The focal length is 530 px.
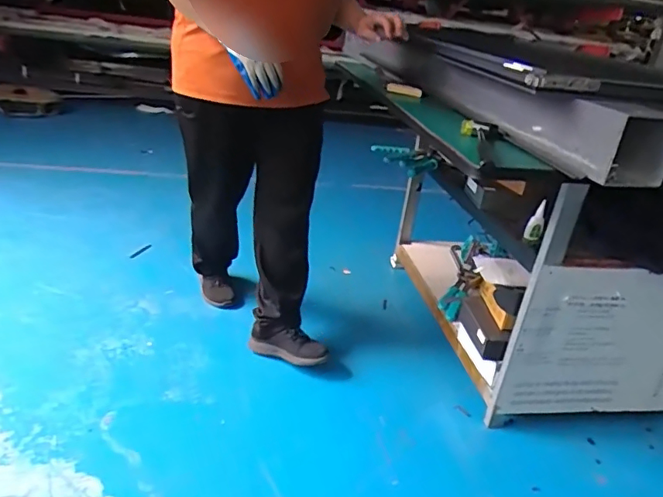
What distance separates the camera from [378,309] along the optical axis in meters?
1.86

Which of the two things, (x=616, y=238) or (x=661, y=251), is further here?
(x=616, y=238)

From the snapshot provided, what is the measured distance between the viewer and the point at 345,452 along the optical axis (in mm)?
1237

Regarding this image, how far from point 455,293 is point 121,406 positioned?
3.430ft

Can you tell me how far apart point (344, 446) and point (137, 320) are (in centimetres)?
73.4

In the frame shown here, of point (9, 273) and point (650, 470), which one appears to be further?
point (9, 273)

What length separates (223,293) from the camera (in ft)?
5.50

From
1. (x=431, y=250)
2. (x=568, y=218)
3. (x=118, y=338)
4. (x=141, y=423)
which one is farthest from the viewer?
(x=431, y=250)

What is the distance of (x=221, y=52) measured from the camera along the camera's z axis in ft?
3.71

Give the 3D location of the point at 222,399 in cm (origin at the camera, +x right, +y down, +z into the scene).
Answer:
(-27.8, 38.7, 134.5)

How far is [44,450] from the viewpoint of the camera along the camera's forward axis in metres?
1.13

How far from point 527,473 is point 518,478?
3.2 centimetres

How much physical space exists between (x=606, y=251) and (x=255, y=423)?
96.4 centimetres

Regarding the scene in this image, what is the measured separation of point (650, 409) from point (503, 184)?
738mm

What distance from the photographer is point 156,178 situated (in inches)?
99.00

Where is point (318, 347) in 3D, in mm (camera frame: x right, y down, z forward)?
(-35, 273, 1454)

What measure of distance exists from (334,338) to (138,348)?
0.57 m

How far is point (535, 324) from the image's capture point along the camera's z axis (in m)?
1.24

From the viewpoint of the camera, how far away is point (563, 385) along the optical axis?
4.417 feet

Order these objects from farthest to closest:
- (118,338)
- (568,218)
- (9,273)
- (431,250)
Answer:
(431,250) → (9,273) → (118,338) → (568,218)

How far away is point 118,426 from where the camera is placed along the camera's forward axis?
123.4 cm

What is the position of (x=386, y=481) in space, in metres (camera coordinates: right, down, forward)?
(0.123, 0.526, 1.190)

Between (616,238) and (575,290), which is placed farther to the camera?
(616,238)
